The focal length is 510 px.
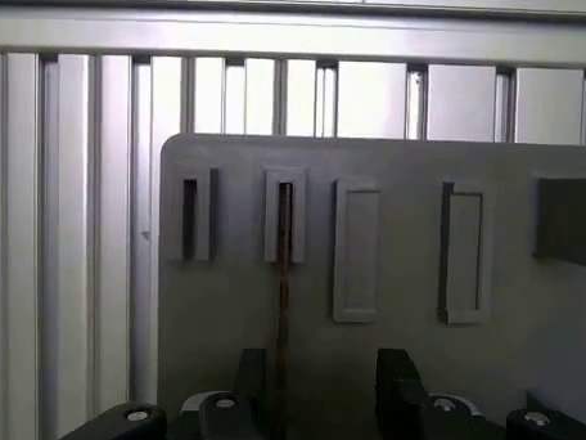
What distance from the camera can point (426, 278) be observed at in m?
0.22

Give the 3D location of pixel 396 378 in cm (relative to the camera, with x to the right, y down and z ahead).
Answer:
(2.7, 4.2, 13.6)

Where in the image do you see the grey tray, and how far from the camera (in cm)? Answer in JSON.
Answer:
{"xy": [229, 320], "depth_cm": 21.4}

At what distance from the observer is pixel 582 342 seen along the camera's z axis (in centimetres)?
22.4

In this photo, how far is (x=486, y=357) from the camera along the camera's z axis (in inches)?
8.72

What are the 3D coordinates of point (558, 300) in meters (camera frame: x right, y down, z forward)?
(0.115, 0.035, 0.222)

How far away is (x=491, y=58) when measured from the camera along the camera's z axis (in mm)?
221

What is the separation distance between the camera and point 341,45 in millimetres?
217

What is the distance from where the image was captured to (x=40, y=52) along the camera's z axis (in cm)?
21.2

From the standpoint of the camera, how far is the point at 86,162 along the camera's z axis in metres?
0.21

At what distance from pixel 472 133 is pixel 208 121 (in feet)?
0.38

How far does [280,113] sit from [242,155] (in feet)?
0.09

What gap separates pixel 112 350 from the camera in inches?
8.69

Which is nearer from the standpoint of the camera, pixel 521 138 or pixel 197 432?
pixel 197 432

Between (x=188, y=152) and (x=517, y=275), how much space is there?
0.15 m

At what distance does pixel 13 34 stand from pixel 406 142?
172mm

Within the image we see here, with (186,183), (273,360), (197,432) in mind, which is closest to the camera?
(197,432)
